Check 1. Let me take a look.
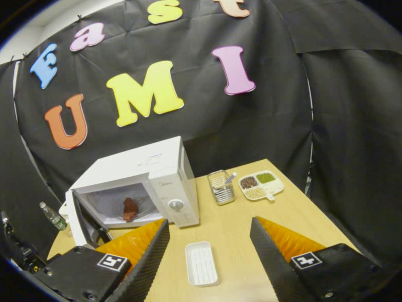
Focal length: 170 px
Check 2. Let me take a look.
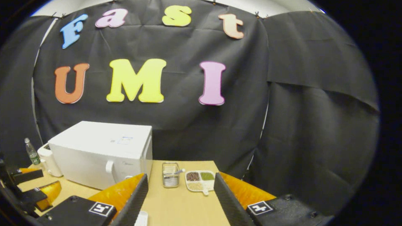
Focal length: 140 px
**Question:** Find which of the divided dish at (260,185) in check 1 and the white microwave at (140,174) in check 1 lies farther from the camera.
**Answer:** the divided dish

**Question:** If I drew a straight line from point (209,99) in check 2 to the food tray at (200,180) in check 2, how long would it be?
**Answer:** about 53.0 cm

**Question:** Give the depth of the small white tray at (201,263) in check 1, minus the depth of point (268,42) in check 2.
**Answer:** -51.1 cm

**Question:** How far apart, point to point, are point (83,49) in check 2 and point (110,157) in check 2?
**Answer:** about 87.0 cm

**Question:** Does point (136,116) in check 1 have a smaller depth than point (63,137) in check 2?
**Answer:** no

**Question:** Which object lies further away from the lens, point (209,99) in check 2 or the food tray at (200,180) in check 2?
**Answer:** point (209,99) in check 2

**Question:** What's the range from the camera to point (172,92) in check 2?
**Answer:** about 78.6 cm

